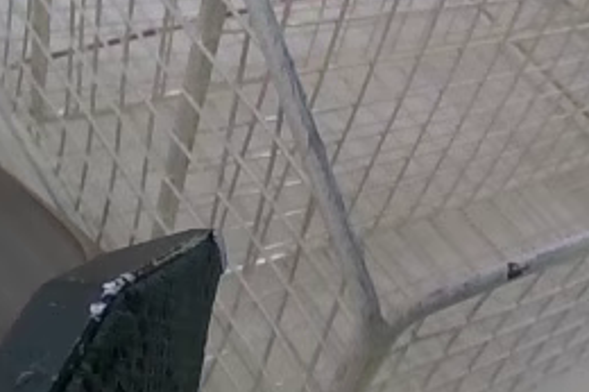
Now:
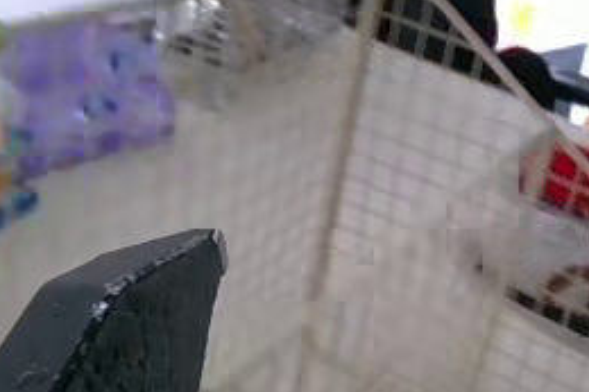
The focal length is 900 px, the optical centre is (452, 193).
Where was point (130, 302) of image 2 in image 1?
on the gripper
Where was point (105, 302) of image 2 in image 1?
on the gripper
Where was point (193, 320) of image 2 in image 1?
on the gripper
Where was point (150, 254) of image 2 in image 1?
on the gripper
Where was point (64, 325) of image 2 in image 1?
on the gripper
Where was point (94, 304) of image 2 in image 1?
on the gripper
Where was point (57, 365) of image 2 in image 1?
on the gripper
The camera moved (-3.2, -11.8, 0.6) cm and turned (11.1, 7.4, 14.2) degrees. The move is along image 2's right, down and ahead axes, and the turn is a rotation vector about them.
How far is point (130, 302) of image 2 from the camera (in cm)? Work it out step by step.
In image 1: it moves with the camera, so can't triangulate
Depth by eye ~ 7.5 cm
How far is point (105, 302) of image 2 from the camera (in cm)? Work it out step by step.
In image 1: it moves with the camera, so can't triangulate
Depth by eye ~ 7.2 cm
